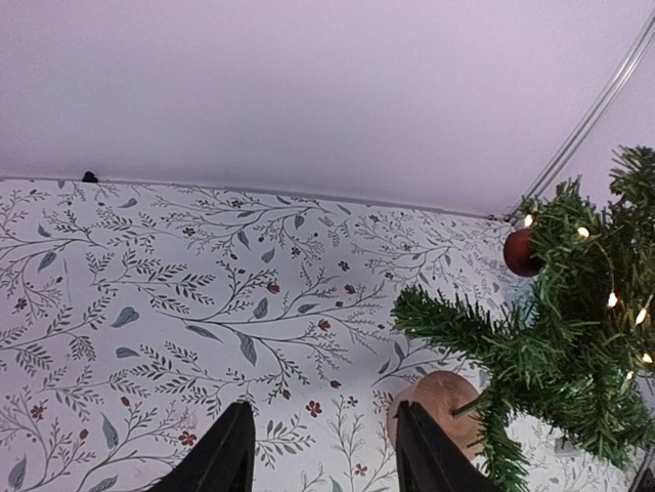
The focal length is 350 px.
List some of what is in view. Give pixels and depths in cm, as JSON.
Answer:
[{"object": "tree", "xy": [573, 337], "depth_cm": 15.5}, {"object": "red ball", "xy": [520, 253], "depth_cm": 29.0}]

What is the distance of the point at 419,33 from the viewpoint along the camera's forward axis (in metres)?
0.426

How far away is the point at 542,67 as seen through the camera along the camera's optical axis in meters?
0.529

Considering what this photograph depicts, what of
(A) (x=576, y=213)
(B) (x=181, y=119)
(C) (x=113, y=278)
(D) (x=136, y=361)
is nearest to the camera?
(A) (x=576, y=213)

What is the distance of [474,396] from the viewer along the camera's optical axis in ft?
1.136

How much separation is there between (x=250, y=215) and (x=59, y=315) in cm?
28.3

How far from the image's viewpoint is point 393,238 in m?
0.582

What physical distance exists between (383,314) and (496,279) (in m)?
0.319

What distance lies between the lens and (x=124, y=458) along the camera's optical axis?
0.715 ft

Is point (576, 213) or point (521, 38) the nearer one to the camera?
point (576, 213)

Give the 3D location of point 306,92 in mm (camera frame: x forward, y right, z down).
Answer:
(452, -25, -205)

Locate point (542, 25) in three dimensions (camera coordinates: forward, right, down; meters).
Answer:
(0.455, 0.390, -0.385)

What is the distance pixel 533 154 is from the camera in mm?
728

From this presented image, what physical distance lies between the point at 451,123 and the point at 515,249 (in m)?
0.362

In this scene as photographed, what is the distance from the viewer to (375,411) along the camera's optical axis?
1.135 ft

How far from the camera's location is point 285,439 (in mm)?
290

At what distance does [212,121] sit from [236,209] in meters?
0.127

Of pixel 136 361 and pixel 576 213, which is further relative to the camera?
pixel 136 361
